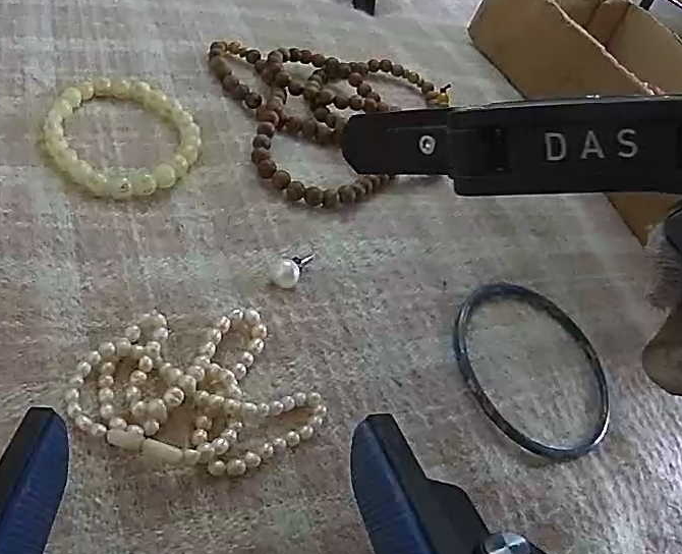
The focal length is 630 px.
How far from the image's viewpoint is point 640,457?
20.9 cm

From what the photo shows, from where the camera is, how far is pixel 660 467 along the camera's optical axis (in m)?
0.210

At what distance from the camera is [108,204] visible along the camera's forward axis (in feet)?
0.608

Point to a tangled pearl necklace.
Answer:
[188,392]

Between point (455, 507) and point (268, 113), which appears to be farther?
point (268, 113)

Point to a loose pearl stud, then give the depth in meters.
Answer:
[287,272], 0.189 meters

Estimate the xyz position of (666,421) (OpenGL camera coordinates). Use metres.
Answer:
(0.136, -0.057, -0.229)

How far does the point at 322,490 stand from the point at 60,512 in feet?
0.214

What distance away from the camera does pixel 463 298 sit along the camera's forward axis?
22.2cm

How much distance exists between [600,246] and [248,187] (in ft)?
0.569

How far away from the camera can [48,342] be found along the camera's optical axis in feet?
0.485

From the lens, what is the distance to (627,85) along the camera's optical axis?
286 millimetres

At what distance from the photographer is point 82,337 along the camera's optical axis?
0.502ft

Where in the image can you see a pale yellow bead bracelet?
[122, 137]

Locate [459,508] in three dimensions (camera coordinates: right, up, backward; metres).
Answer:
(0.019, -0.034, -0.089)

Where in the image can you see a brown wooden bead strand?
(310, 112)

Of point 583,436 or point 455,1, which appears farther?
point 455,1

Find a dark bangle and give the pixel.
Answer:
(531, 372)

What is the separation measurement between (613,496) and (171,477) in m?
0.148

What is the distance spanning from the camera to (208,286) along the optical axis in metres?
0.181

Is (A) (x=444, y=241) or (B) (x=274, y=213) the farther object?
(A) (x=444, y=241)

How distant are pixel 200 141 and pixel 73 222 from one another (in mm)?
62
